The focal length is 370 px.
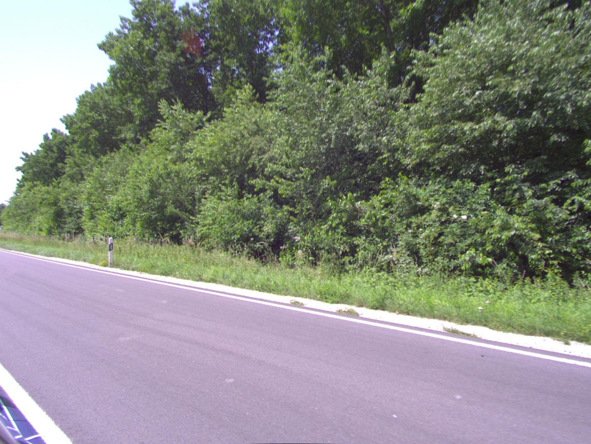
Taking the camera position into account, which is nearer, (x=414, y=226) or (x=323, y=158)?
(x=414, y=226)

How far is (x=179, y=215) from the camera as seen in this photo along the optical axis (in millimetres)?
17180

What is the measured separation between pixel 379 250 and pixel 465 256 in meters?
3.28

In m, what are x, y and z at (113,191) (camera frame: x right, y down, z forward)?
(-12.83, -2.06, 25.94)

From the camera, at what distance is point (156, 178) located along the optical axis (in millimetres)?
18484

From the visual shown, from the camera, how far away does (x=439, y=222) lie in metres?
10.2

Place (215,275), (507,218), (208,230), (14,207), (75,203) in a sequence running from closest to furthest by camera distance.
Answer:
(507,218), (215,275), (208,230), (75,203), (14,207)

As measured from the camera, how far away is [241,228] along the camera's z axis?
13.8 meters

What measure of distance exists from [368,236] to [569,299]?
22.3 ft

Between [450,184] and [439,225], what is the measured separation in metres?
1.27

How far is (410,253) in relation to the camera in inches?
419

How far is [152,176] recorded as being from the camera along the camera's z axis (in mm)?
18597

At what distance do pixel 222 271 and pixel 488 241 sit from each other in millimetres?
6686

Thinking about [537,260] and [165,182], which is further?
[165,182]

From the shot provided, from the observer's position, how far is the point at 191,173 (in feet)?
69.1

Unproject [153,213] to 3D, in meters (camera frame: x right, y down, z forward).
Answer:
(-8.99, -0.50, 23.24)

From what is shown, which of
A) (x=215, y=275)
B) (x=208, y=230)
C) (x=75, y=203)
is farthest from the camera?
(x=75, y=203)

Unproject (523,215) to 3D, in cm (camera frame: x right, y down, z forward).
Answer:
(576, -17, 930)

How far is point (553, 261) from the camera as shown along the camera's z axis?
846cm

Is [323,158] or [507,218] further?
[323,158]

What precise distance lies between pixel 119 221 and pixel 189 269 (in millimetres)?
15322

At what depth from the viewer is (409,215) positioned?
37.2ft

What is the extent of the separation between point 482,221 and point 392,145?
15.7ft
